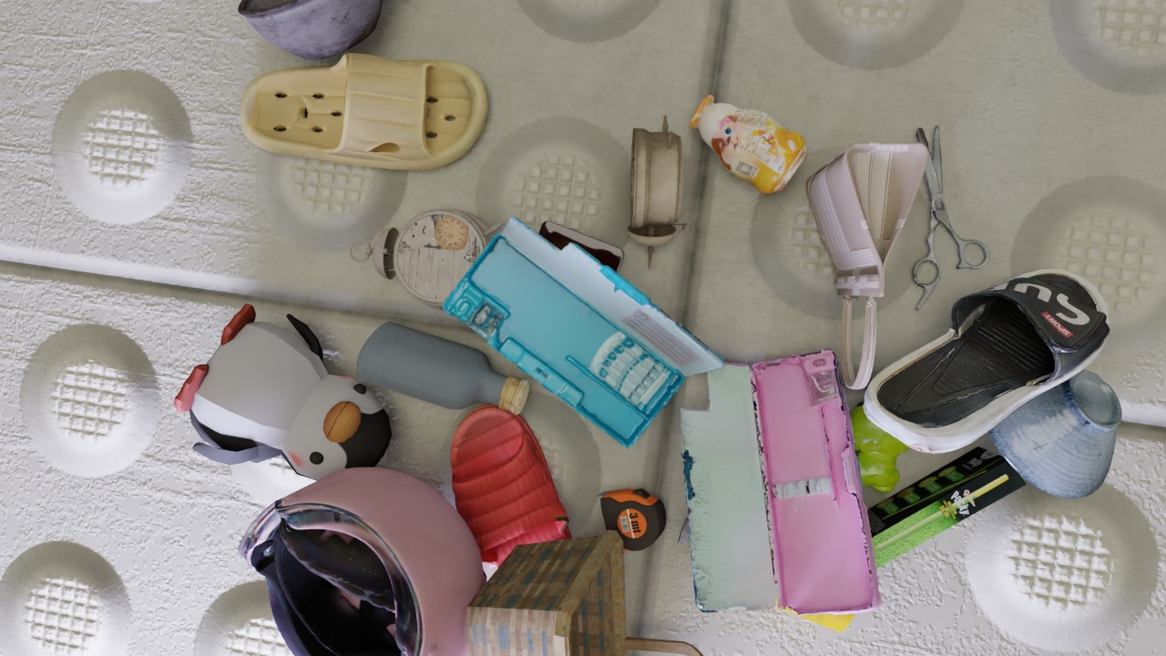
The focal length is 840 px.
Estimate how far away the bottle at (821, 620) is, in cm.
78.0
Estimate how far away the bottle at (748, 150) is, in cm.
78.3
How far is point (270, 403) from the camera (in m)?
0.758
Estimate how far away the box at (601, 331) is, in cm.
77.4
